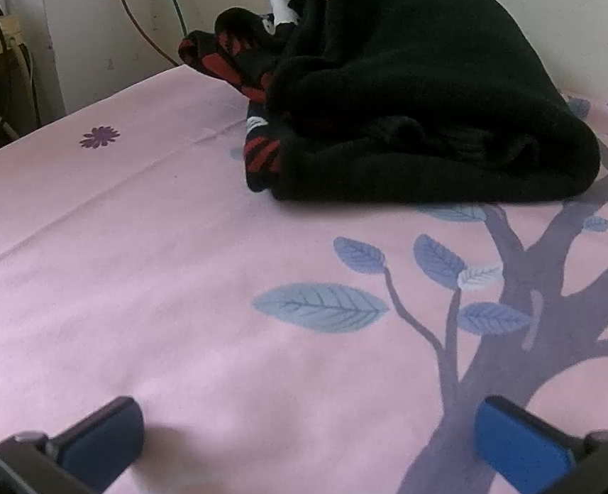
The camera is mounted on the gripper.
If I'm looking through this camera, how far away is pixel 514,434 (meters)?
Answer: I'd say 0.11 meters.
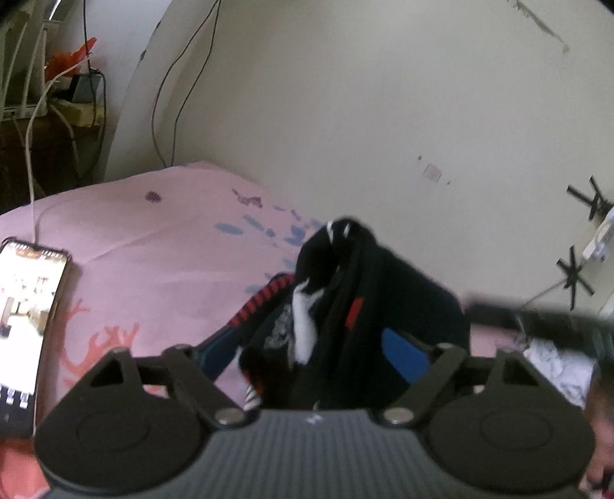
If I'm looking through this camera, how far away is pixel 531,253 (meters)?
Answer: I'd say 0.54 meters.
